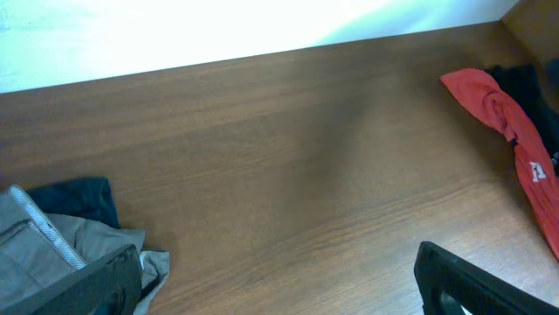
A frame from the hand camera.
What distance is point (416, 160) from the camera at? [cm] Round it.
58 cm

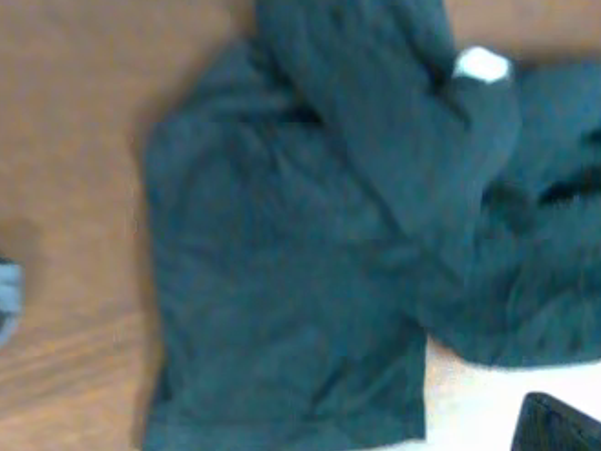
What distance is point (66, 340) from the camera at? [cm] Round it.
36 cm

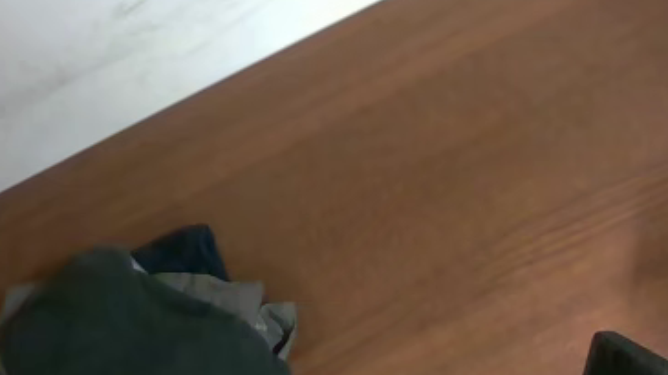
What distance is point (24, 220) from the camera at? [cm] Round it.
76 cm

